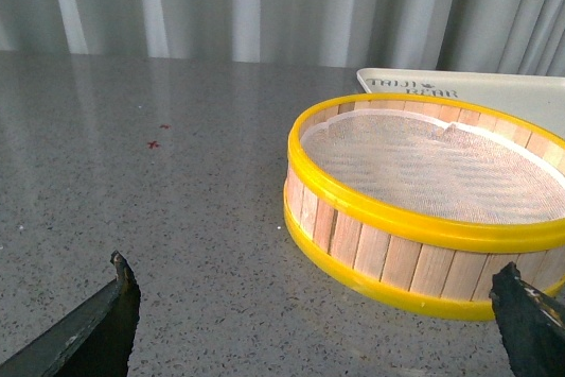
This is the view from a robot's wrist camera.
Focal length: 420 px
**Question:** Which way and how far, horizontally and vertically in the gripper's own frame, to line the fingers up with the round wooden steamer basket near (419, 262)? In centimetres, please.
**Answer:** right by 7.5 cm, down by 8.4 cm

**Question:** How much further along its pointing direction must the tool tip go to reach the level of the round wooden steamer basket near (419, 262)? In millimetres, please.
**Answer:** 113 mm

